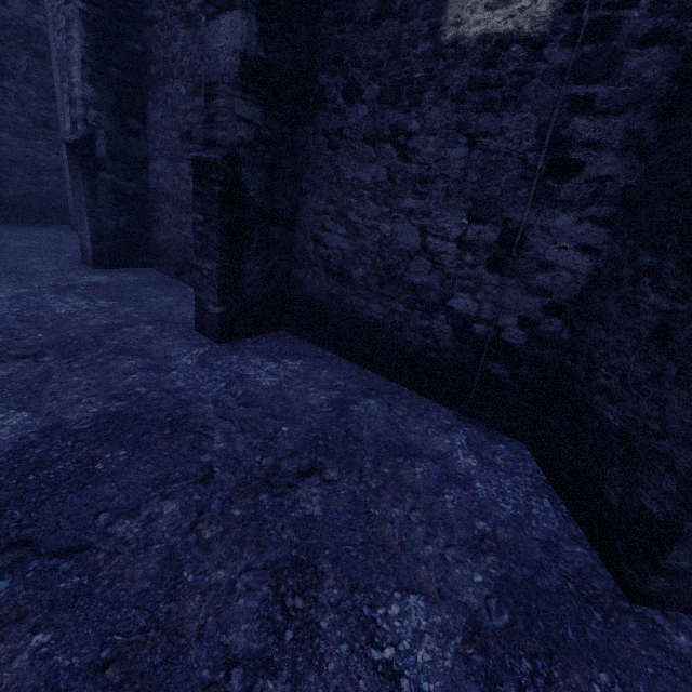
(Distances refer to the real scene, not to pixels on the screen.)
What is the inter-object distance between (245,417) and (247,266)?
2.23m

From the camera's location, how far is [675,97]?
258 cm

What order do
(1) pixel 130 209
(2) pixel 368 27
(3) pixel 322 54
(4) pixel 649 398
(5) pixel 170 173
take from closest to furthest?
(4) pixel 649 398 → (2) pixel 368 27 → (3) pixel 322 54 → (5) pixel 170 173 → (1) pixel 130 209

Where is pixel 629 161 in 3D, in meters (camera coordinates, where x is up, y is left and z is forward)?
(1.49, -2.30, 2.80)

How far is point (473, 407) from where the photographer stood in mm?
4012

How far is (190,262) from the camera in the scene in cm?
686

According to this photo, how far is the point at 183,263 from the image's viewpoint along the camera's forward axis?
23.1 feet

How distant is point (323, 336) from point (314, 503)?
2.92 m

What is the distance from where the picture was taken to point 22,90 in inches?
359

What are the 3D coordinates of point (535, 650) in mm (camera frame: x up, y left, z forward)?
(-1658, -1034, 1885)

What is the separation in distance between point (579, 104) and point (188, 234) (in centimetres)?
629

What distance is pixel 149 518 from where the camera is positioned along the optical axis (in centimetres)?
221

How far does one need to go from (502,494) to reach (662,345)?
1.63 m

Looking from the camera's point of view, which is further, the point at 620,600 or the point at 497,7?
the point at 497,7

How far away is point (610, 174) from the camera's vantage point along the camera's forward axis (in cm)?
289

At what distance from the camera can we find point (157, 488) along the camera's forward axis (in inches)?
95.8

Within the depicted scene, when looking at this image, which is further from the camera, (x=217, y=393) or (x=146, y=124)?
(x=146, y=124)

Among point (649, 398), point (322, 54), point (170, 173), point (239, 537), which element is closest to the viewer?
point (239, 537)

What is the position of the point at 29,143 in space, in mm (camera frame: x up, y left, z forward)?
(5612, 8755, 9578)

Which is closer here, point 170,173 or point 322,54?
point 322,54

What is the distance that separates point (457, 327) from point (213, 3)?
14.3 feet

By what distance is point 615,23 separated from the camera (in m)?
2.69

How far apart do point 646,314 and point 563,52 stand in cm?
229
